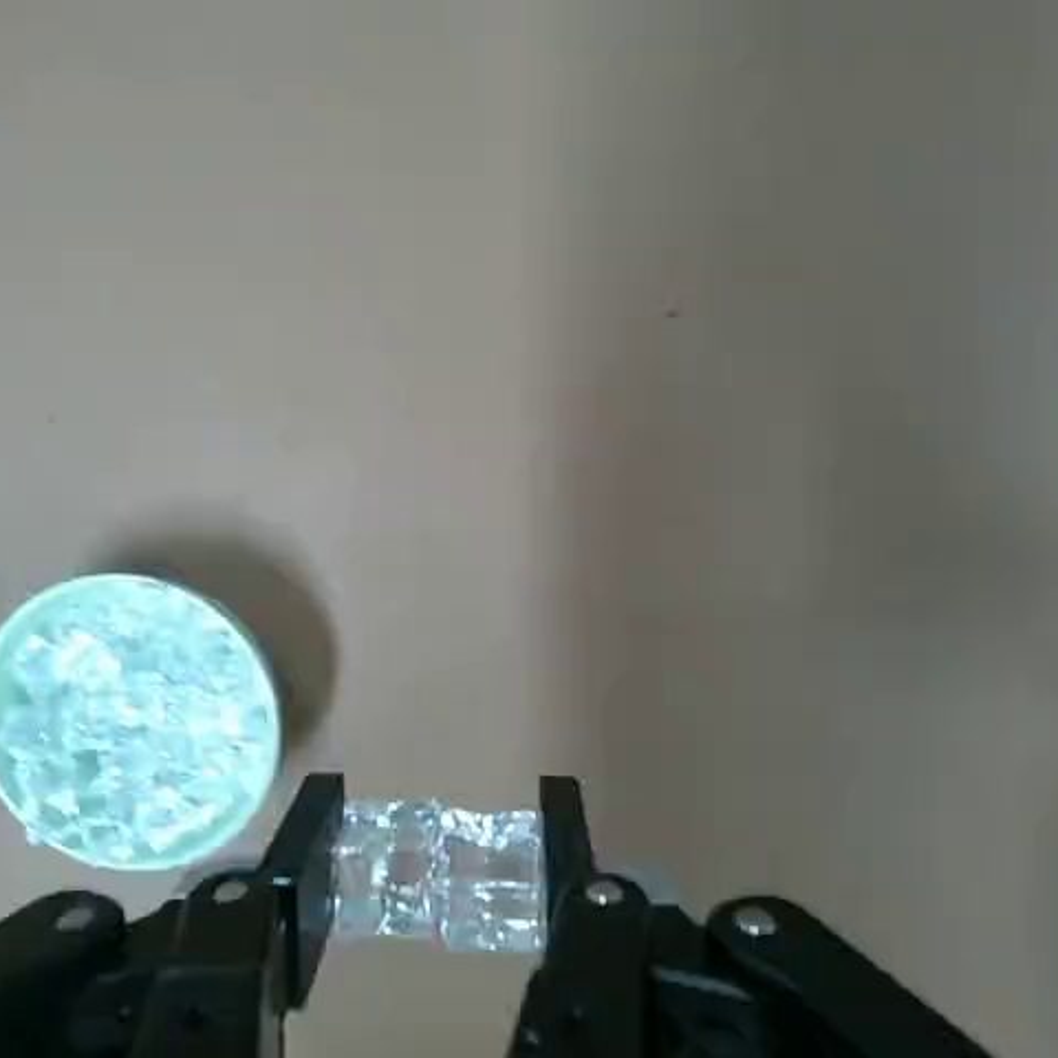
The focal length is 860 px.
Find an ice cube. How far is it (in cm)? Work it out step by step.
Pixel: (441, 876)
Edge pixels: (436, 941), (444, 804)
Apparent size = √((444 - 436)² + (941 - 804)²) = 137 px
Real size ≈ 2.1 cm
Distance from the camera = focal length · real size / apparent size = 860 · 2.1 / 137 = 13.2 cm
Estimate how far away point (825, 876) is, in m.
0.435
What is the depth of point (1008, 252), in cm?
39.8
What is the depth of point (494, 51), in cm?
39.0
